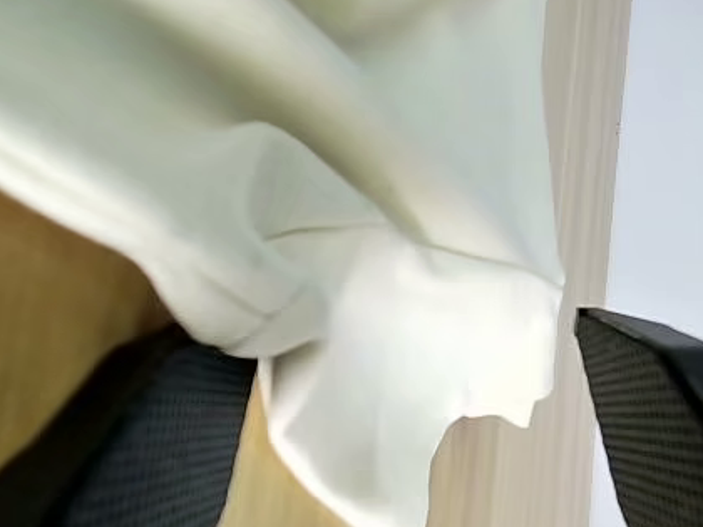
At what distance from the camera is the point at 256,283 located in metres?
0.07

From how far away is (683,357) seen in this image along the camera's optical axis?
0.214 ft

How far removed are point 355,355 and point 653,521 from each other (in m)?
0.07

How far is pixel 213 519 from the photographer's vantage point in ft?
0.23

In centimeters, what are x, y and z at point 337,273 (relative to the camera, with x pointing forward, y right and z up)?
(10.9, -0.3, -0.2)

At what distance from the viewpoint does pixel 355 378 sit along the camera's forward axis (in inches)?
4.67

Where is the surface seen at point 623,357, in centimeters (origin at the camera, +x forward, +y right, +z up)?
(7.6, 4.2, -1.4)

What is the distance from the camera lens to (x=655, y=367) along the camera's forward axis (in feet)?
0.22

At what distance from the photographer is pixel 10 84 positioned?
71 mm

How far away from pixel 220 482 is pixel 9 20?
72mm

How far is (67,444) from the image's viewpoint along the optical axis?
0.186 feet

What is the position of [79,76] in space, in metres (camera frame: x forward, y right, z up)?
(0.075, -0.039, 0.027)

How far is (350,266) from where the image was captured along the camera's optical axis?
0.11 m

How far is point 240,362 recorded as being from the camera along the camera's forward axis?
0.238 feet
